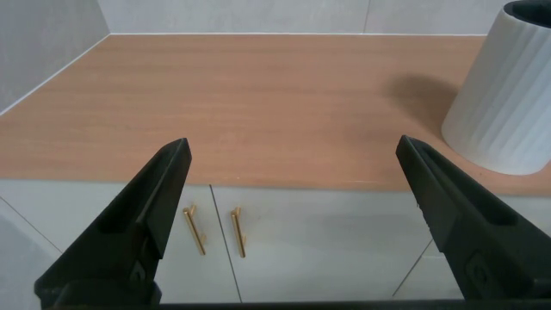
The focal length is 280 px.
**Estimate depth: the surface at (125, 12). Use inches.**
34 inches

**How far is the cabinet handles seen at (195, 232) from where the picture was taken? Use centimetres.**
53 centimetres

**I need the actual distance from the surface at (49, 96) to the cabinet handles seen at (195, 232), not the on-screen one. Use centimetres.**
46 centimetres

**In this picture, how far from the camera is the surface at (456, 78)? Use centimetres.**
67 centimetres

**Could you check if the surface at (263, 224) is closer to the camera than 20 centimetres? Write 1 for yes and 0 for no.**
0

